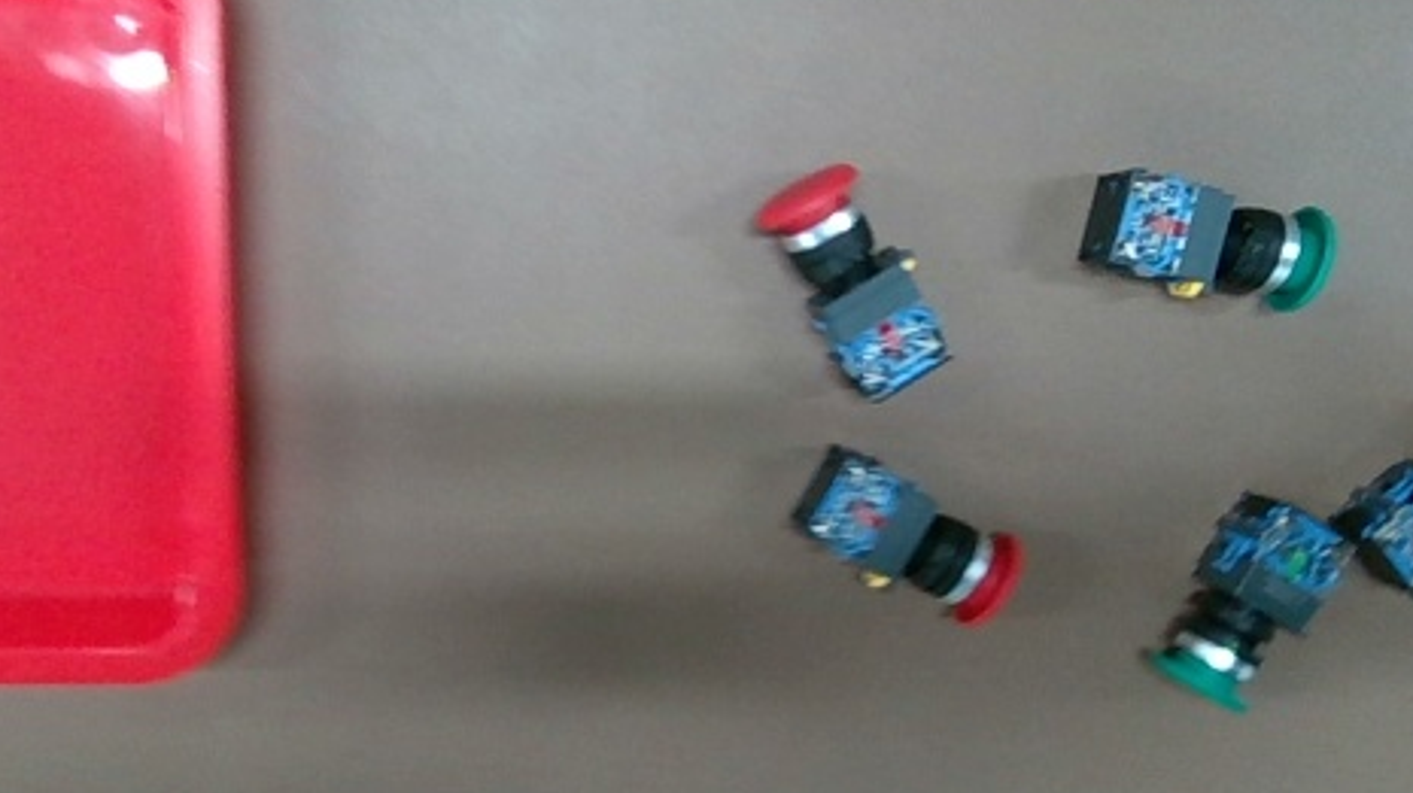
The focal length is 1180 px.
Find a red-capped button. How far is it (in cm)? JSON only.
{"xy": [806, 202], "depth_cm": 39.3}
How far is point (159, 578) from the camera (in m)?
0.43
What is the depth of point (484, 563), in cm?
44.0
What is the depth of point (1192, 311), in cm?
44.1
